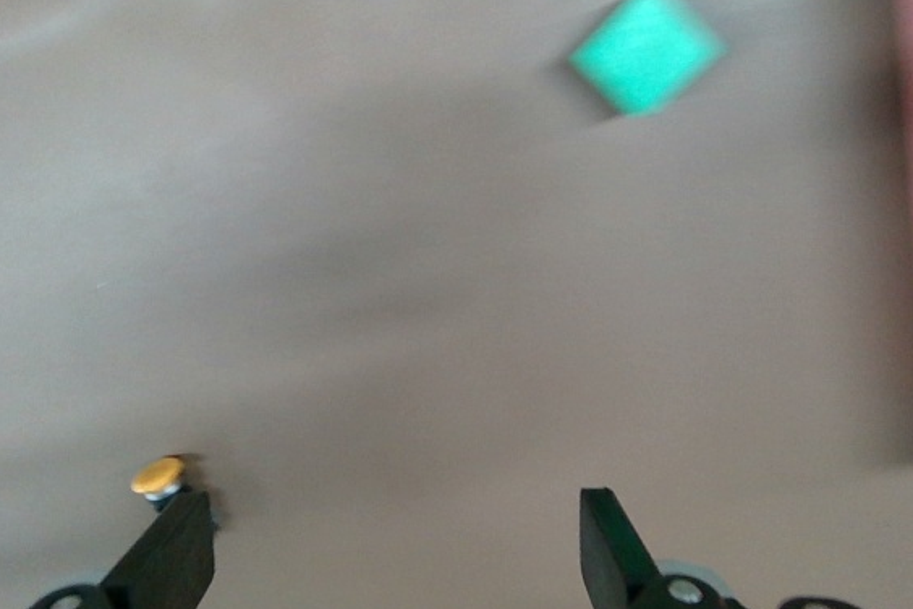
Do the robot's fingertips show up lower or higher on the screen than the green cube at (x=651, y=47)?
Lower
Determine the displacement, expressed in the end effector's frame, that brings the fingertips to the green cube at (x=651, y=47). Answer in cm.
Right 13 cm, up 16 cm, forward 18 cm
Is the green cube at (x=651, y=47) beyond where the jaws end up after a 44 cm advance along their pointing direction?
No
